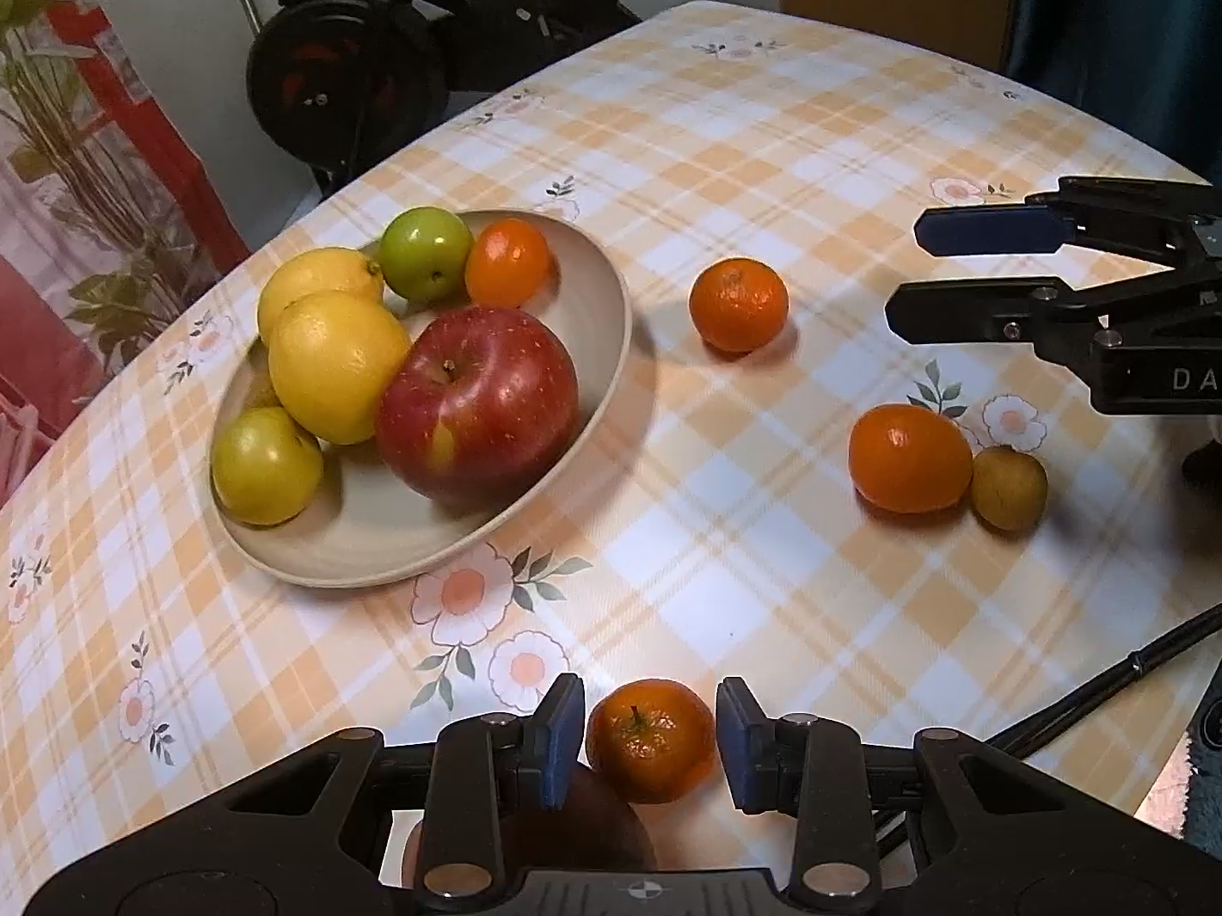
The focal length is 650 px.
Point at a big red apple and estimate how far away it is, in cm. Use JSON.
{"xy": [480, 408], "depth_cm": 17.9}
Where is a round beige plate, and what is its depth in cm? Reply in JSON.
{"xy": [365, 528], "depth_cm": 23.2}
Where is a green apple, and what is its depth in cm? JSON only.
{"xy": [423, 248], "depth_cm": 25.1}
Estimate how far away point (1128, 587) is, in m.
0.180
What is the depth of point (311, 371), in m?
0.207
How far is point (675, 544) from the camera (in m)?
0.215
